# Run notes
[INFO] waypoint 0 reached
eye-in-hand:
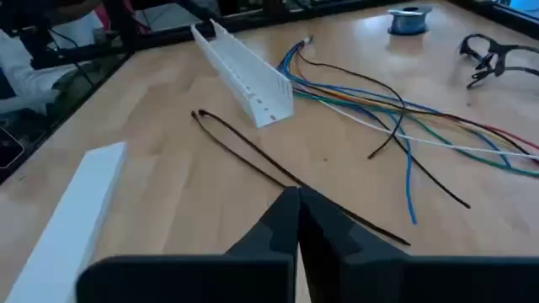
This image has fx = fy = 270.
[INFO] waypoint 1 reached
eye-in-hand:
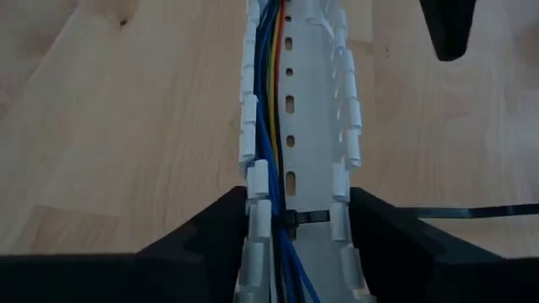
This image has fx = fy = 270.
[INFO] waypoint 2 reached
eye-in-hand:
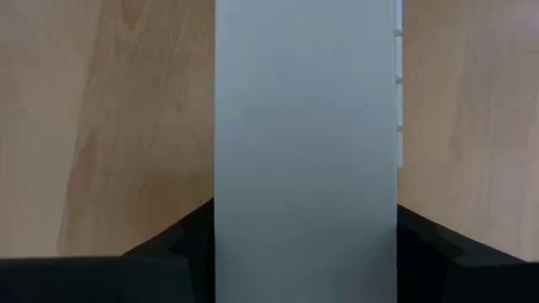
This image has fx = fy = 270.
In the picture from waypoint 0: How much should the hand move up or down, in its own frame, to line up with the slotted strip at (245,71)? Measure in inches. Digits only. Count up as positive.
0.9
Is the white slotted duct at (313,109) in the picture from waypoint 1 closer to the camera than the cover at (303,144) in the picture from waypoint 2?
no
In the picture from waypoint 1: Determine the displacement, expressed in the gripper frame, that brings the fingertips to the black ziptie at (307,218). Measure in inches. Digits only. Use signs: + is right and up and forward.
(0.2, -0.5, 0.2)
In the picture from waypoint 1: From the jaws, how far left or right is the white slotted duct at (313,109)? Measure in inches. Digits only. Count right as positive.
0.4
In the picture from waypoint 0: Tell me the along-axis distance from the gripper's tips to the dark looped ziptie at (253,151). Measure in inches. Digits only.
7.3
